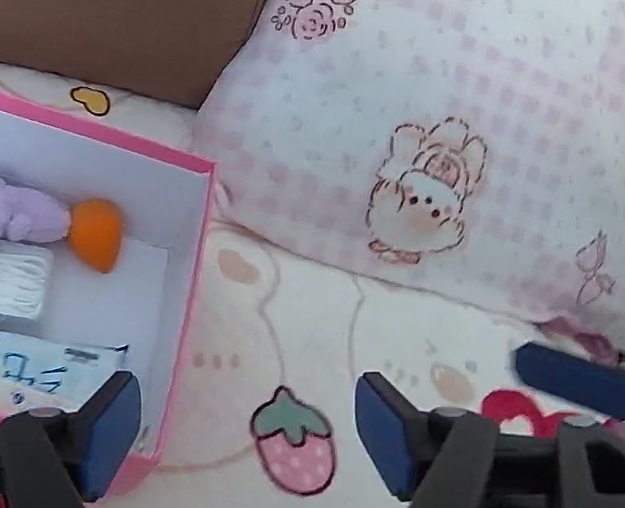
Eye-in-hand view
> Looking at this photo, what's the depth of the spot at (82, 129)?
36.7 centimetres from the camera.
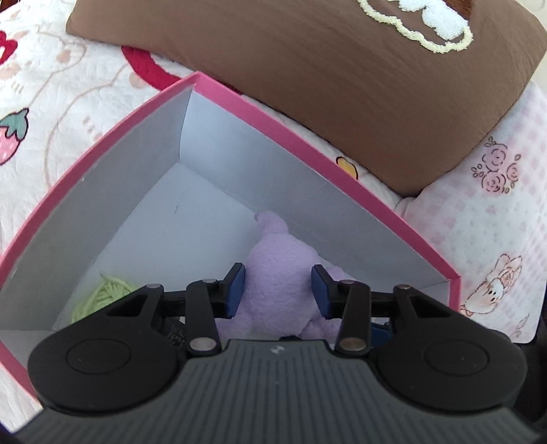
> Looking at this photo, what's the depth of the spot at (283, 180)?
19.8 centimetres from the camera.
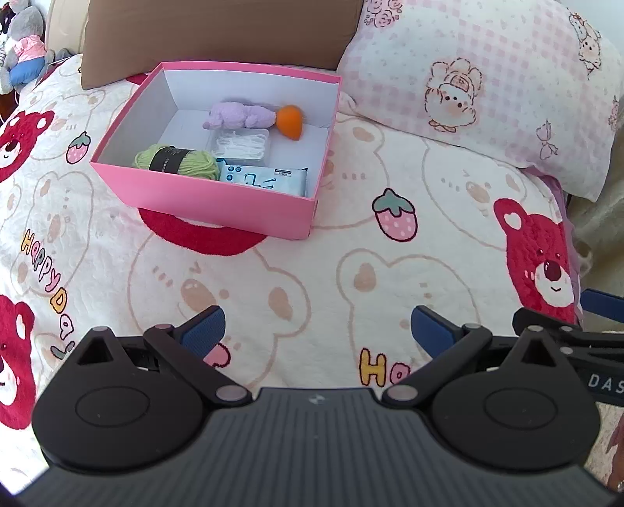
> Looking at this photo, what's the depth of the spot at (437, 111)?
42.3 centimetres from the camera.
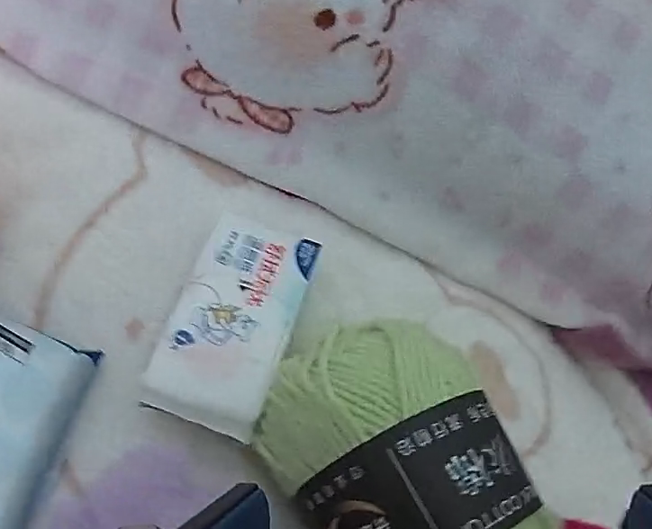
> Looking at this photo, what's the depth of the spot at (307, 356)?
21.4 centimetres from the camera.
